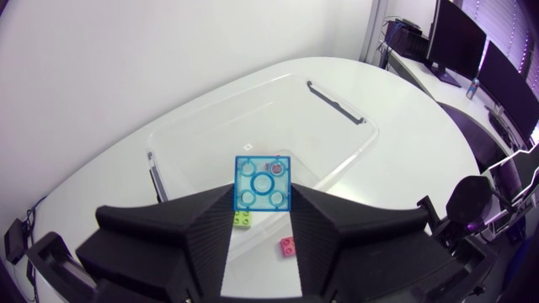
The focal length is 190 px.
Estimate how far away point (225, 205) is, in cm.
8.1
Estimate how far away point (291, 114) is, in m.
0.375
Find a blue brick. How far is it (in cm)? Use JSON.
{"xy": [263, 183], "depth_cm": 10.3}
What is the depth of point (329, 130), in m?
0.328
